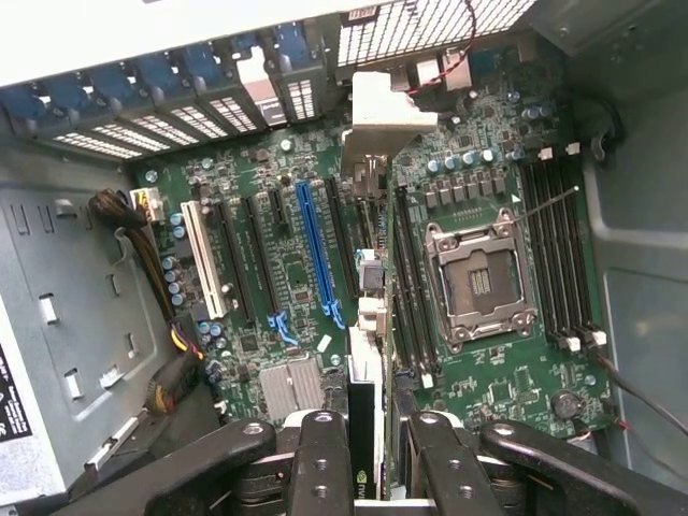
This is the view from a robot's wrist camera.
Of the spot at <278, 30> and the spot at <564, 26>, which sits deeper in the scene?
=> spot at <564, 26>
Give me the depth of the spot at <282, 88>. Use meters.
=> 0.220
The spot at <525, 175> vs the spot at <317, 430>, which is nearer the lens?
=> spot at <317, 430>
